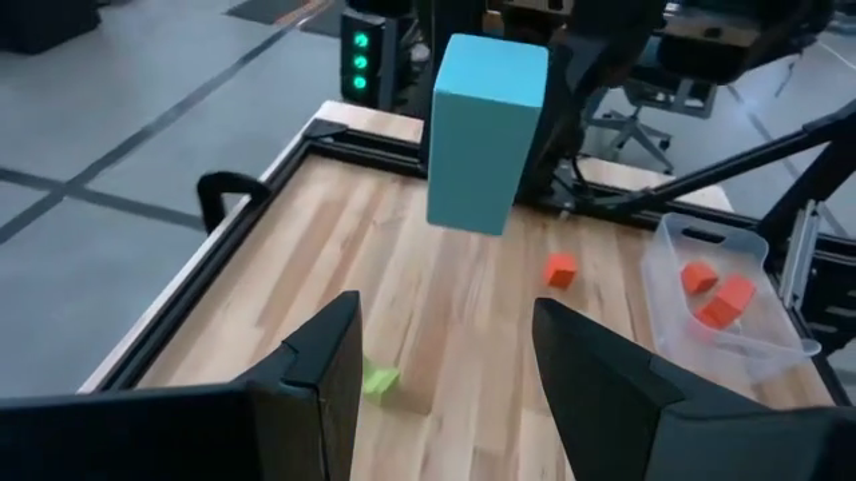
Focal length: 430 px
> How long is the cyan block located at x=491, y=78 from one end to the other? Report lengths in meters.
roughly 0.065 m
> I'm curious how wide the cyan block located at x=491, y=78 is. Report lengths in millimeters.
roughly 29 mm
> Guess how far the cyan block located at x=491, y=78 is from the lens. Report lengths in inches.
roughly 4.7 in
